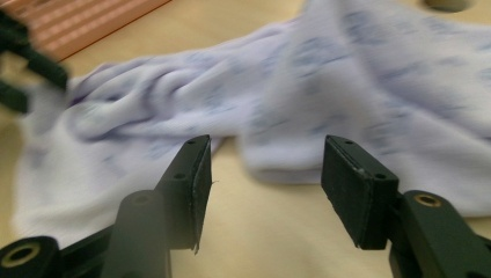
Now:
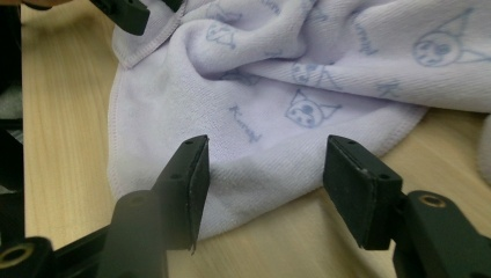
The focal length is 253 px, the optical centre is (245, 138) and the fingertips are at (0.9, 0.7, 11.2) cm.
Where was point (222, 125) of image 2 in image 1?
[98, 170]
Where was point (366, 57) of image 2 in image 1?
[185, 113]
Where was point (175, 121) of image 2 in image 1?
[64, 174]
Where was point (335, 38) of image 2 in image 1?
[166, 106]
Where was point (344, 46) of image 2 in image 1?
[173, 109]
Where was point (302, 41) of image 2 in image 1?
[147, 108]
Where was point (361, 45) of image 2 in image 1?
[182, 107]
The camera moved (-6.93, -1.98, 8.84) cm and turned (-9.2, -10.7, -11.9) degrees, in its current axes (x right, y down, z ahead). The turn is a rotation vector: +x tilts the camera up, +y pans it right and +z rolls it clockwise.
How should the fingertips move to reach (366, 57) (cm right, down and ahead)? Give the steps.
Match in image 1: (185, 113)
Lens distortion: small
Without the rotation = (185, 113) rotated by (9.2, 10.7, 11.9) degrees = (243, 65)
Shift in x = 243 - 366 = -123 px
Pixels from centre = 243 - 245 = -2 px
Depth = (focal length * move right - pixels from centre * move ahead) / shift = (253 * (-6.93) - (-2) * 8.84) / (-123) = (-1753.29 - (-17.68)) / (-123) = -1735.61 / (-123) = 14.1 cm
Right of the camera = (x - centre x) * depth / focal length = (366 - 245) * 14.1 / 253 = 6.7 cm
Down from the camera = (y - centre y) * depth / focal length = (57 - 138) * 14.1 / 253 = -4.5 cm
From the fingertips = (right, down, depth) - fingertips = (6.7, -4.5, 14.1) - (0.9, 0.7, 11.2) = (5.8, -5.2, 2.9) cm
Is that point where the fingertips would close? no
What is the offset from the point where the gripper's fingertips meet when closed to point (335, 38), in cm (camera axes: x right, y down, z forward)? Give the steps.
Match in image 1: (166, 106)
Lens distortion: small
Without the rotation = (166, 106) rotated by (9.2, 10.7, 11.9) degrees = (226, 55)
Shift in x = 226 - 335 = -109 px
Pixels from centre = 226 - 245 = -19 px
Depth = (focal length * move right - pixels from centre * move ahead) / shift = (253 * (-6.93) - (-19) * 8.84) / (-109) = (-1753.29 - (-167.96)) / (-109) = -1585.33 / (-109) = 14.5 cm
Right of the camera = (x - centre x) * depth / focal length = (335 - 245) * 14.5 / 253 = 5.2 cm
Down from the camera = (y - centre y) * depth / focal length = (38 - 138) * 14.5 / 253 = -5.7 cm
From the fingertips = (right, down, depth) - fingertips = (5.2, -5.7, 14.5) - (0.9, 0.7, 11.2) = (4.3, -6.4, 3.3) cm
Is that point where the fingertips would close? no
